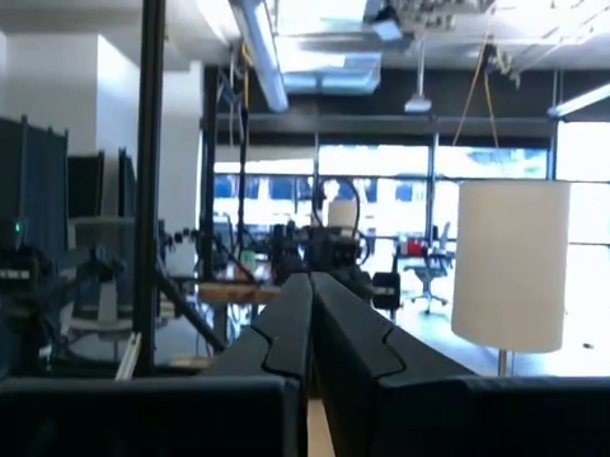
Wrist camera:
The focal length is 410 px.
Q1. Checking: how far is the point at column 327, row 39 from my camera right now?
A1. 146.0 in

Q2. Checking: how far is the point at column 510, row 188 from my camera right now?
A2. 23.4 in

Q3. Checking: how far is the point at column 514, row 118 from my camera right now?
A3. 178.1 in

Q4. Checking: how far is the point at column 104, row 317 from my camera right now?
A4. 89.5 in

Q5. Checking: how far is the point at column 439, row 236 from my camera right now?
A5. 179.3 in

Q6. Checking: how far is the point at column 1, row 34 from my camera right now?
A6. 121.9 in

